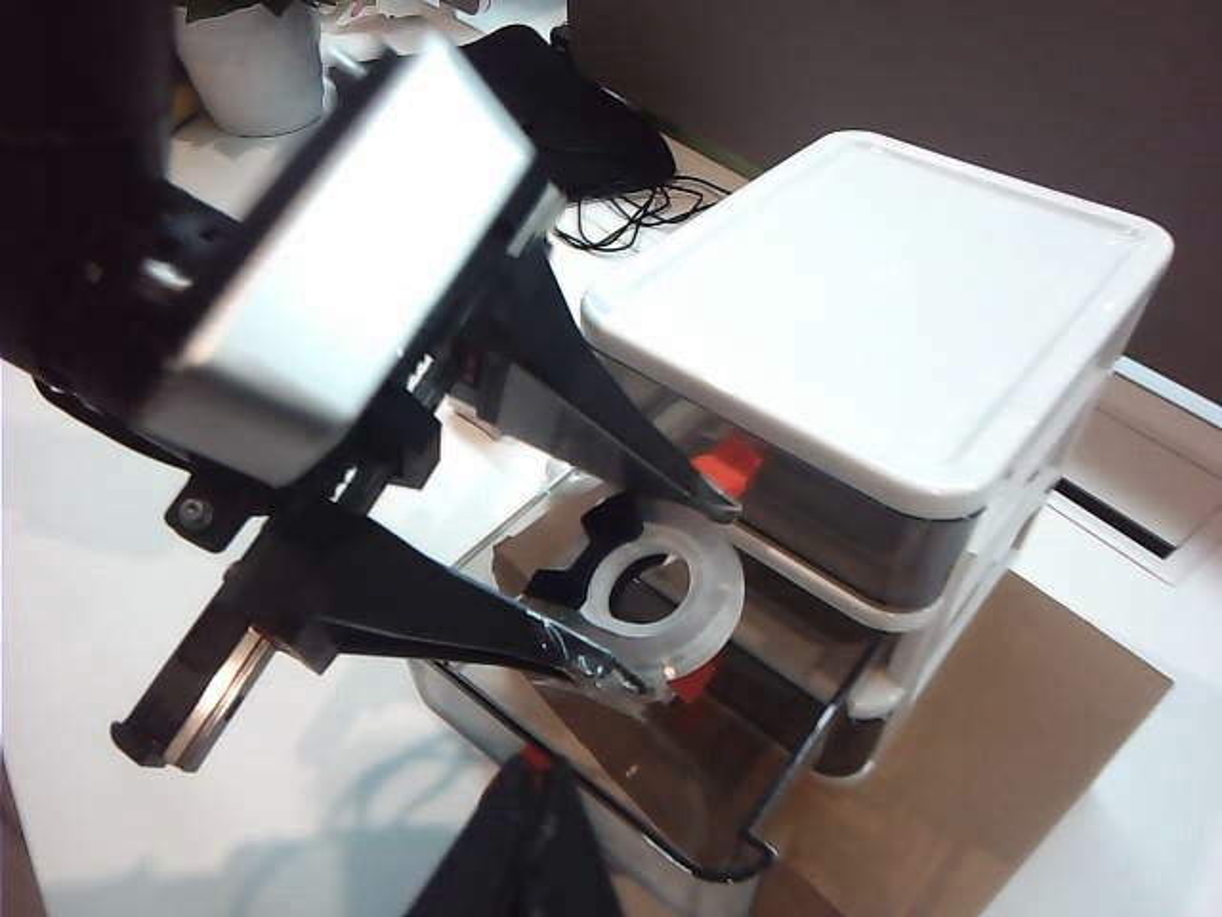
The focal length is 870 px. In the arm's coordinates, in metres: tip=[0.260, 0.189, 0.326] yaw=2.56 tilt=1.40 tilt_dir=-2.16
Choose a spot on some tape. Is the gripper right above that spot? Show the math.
Tape: at (663, 595)
Going straight down, the gripper lands: below the image
Offset right in the image ≈ 0.021 m
Offset up in the image ≈ 0.099 m
Image right, in the arm's axes = (cos(yaw), sin(yaw)) = (cos(2.56), sin(2.56)) = (-0.836, 0.549)
Image up, in the arm's axes = (-sin(yaw), cos(yaw)) = (-0.549, -0.836)
Move = offset right × image right + offset up × image up = 0.021 × (-0.836, 0.549) + 0.099 × (-0.549, -0.836) = (-0.072, -0.071) m
Goal = tip + move = (0.260, 0.189) + (-0.072, -0.071) = (0.188, 0.118) m
Length of the move = √((-0.072)² + (-0.071)²) = 0.101 m
Lined up (within 0.02 m)? 0.101 ≥ 0.02, so no
